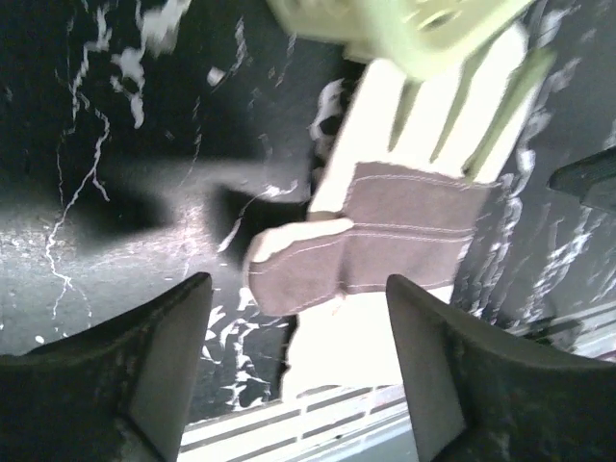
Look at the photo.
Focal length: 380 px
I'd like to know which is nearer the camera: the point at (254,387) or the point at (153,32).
the point at (153,32)
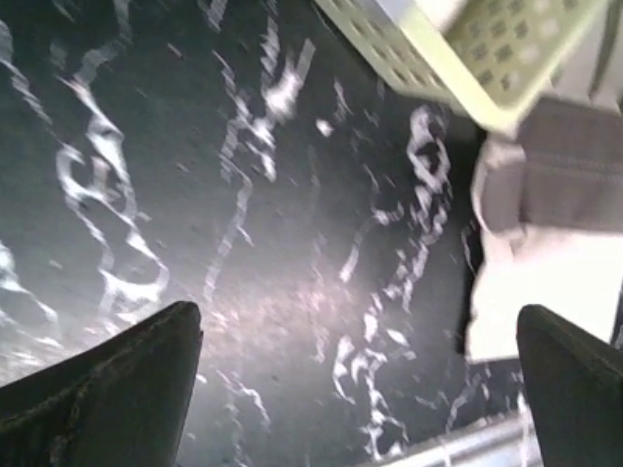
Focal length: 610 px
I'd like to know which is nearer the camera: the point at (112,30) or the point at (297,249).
the point at (112,30)
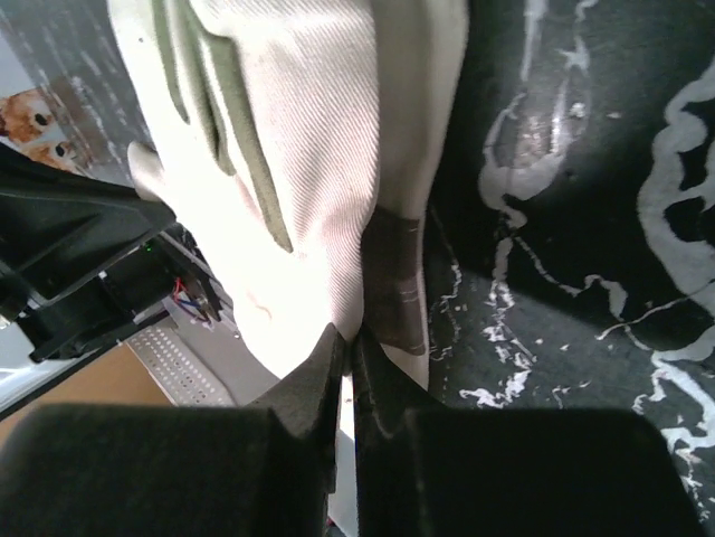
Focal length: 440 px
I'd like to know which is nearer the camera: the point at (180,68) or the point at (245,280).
the point at (180,68)
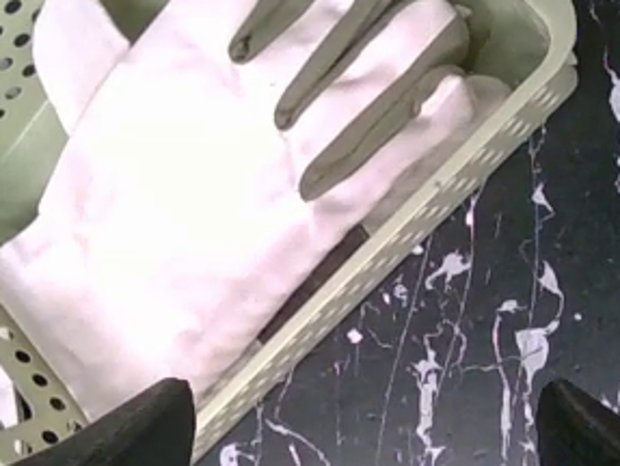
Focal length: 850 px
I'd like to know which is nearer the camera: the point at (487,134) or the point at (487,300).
the point at (487,134)
